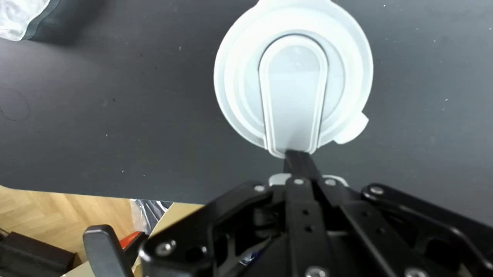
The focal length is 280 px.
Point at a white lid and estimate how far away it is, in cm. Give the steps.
Pixel: (293, 66)
Edge pixels: (214, 78), (372, 78)
Size in pixels = 372 − 214 = 158 px
Physical size ≈ 8.6 cm
Depth = focal length × physical size ÷ size in pixels = 280 × 8.6 ÷ 158 = 15.2 cm
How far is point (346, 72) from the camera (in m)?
0.150
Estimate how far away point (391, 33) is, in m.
0.359
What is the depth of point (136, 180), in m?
0.471
